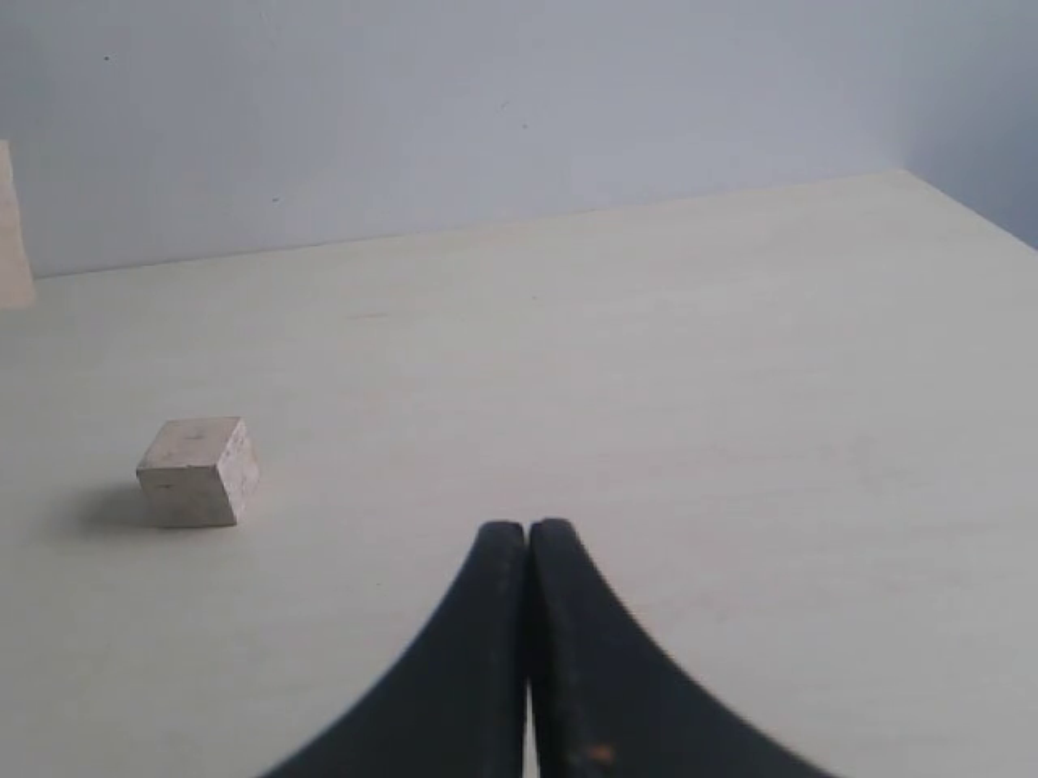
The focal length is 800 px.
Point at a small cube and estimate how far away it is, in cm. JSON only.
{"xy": [197, 474], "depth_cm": 37.6}
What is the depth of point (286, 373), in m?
0.505
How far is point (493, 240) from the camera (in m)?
0.651
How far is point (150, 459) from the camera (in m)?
0.379
